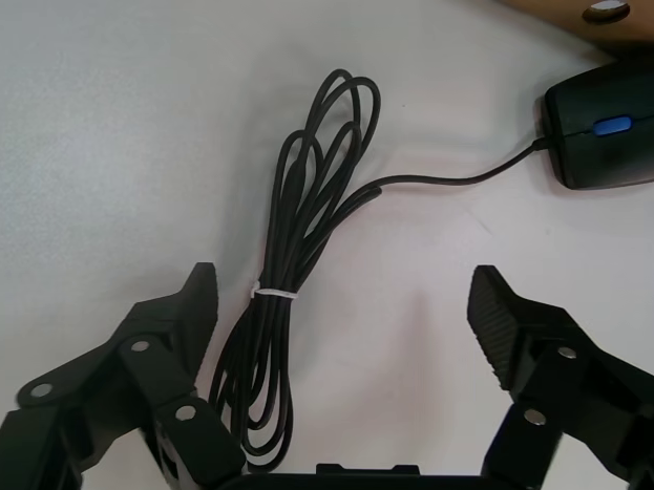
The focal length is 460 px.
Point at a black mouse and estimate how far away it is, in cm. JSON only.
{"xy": [631, 120], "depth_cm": 20.1}
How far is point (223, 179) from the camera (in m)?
0.17
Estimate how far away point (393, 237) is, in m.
0.19
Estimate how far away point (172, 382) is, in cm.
9.3
